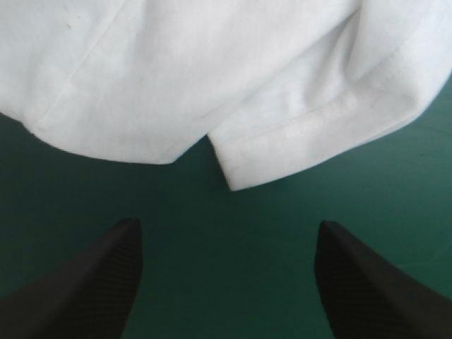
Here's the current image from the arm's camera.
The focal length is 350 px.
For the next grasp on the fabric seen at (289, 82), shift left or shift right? Right.
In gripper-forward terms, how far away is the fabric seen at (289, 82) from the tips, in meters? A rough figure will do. About 0.03 m, forward only.
